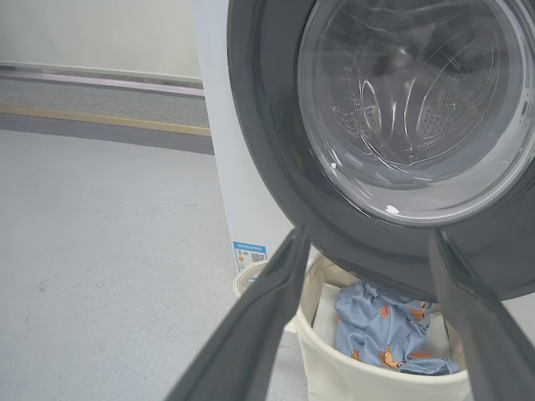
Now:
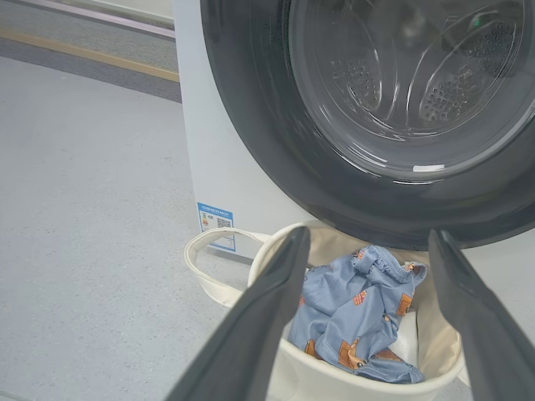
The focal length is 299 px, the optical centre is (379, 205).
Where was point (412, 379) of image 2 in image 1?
[449, 370]
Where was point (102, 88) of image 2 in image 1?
[122, 149]
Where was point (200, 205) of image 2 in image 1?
[235, 243]
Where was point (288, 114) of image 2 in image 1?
[307, 155]
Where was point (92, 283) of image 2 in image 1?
[146, 328]
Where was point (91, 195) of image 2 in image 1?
[130, 249]
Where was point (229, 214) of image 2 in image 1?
[262, 248]
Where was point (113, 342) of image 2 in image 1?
[174, 378]
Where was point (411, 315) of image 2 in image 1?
[438, 318]
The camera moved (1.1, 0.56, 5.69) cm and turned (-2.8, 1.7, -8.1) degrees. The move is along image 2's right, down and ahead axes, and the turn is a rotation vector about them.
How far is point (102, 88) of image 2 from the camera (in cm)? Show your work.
Same point in image 1: (122, 149)
Lens distortion: too large to triangulate
Depth ~ 103.8 cm
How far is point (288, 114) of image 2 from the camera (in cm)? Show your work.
Same point in image 1: (307, 155)
Lens distortion: small
Without the rotation = (307, 155) rotated by (2.8, -1.7, 8.1) degrees = (306, 129)
Parallax in x = 306 - 288 = 18 px
Pixels from centre = 306 - 379 = -73 px
Depth = (focal length * move right - pixels from centre * move ahead) / parallax = (299 * 1.1 - (-73) * 5.69) / 18 = (328.9 - (-415.37)) / 18 = 744.27 / 18 = 41.3 cm
